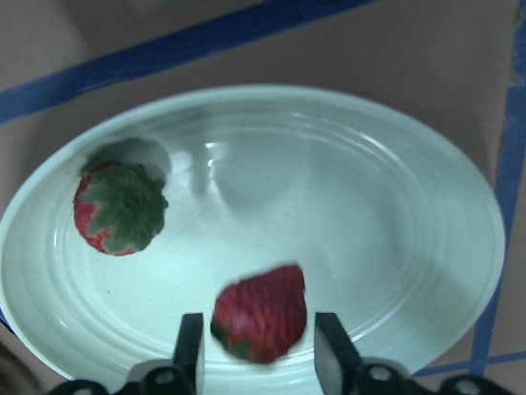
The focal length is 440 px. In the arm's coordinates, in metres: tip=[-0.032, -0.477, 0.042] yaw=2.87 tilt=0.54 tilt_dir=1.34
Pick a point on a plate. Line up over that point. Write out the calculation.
Plate: at (326, 181)
Spot straight below the gripper: (261, 335)
Gap right in the image: about 0.026 m
Gap up in the image: about 0.038 m
Image right, in the arm's axes = (cos(yaw), sin(yaw)) = (cos(2.87), sin(2.87)) = (-0.963, 0.268)
Image up, in the arm's axes = (-sin(yaw), cos(yaw)) = (-0.268, -0.963)
Move = gap right * image right + gap up * image up = 0.026 * (-0.963, 0.268) + 0.038 * (-0.268, -0.963) = (-0.035, -0.030) m
Target = tip + move = (-0.032, -0.477) + (-0.035, -0.030) = (-0.067, -0.507) m
Length of the move = sqrt((-0.035)^2 + (-0.030)^2) = 0.046 m
Already lined up (within 0.02 m)? 0.046 >= 0.02, so no
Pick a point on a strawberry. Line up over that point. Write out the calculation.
Strawberry: at (258, 321)
Spot straight below the gripper: (261, 335)
Gap right in the image: about -0.002 m
Gap up in the image: about 0.015 m
Image right, in the arm's axes = (cos(yaw), sin(yaw)) = (cos(2.87), sin(2.87)) = (-0.963, 0.268)
Image up, in the arm's axes = (-sin(yaw), cos(yaw)) = (-0.268, -0.963)
Move = gap right * image right + gap up * image up = -0.002 * (-0.963, 0.268) + 0.015 * (-0.268, -0.963) = (-0.002, -0.015) m
Target = tip + move = (-0.032, -0.477) + (-0.002, -0.015) = (-0.034, -0.492) m
Length of the move = sqrt((-0.002)^2 + (-0.015)^2) = 0.015 m
Already lined up (within 0.02 m)? 0.015 < 0.02, so yes
